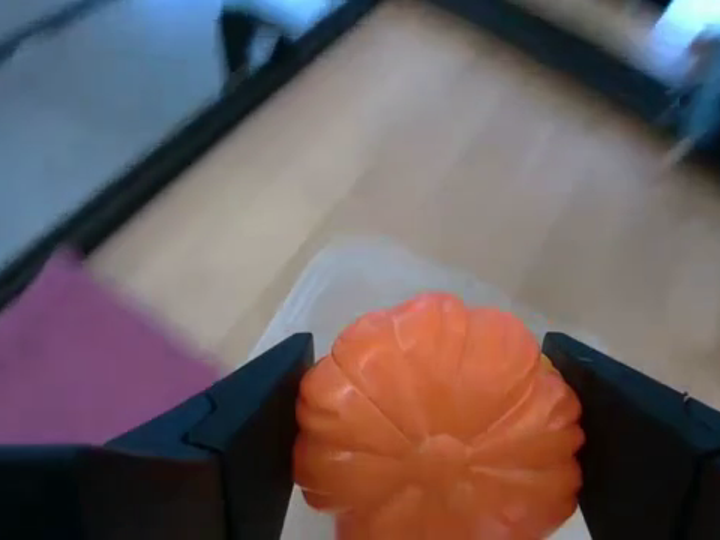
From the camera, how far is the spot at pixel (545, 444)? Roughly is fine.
It's 0.08 meters away.
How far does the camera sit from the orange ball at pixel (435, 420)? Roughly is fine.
Depth: 0.08 meters.
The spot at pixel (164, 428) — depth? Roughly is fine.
About 0.06 meters.
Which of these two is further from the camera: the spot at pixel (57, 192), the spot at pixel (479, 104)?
Farther: the spot at pixel (57, 192)
